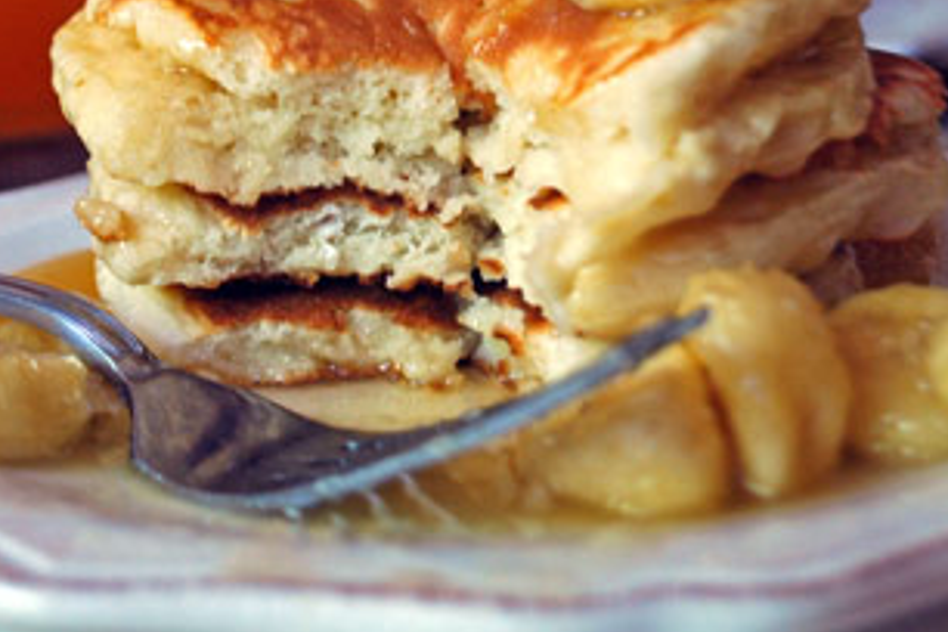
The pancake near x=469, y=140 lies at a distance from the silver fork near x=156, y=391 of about 7 centimetres.
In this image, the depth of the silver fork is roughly 33 centimetres.
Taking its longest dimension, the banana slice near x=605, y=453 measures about 3 centimetres.
